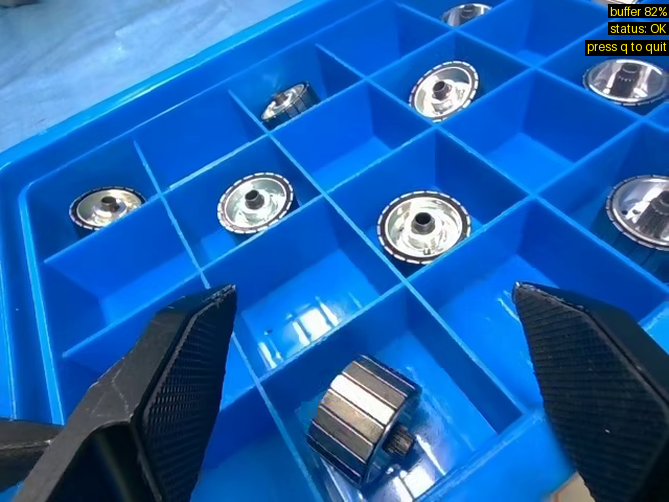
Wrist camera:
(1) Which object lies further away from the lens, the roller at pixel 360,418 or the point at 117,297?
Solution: the point at 117,297
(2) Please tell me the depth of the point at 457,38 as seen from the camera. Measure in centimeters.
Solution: about 21 cm
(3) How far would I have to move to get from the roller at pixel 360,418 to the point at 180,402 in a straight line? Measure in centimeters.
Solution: about 7 cm
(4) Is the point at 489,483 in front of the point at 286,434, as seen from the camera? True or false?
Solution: true
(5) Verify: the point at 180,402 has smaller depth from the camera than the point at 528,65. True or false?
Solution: true
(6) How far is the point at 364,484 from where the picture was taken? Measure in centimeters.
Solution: about 13 cm
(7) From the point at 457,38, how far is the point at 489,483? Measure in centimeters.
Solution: about 20 cm
